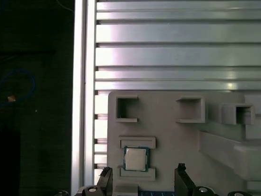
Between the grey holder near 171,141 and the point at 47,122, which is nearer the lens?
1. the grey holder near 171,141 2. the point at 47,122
1.
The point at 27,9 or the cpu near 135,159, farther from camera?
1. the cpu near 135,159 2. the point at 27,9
2.
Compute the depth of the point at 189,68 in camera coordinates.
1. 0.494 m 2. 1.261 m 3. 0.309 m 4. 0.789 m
3.
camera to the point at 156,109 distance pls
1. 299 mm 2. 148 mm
1.
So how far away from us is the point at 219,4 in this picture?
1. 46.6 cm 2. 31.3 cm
2.
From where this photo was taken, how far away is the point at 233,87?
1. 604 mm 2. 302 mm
2.
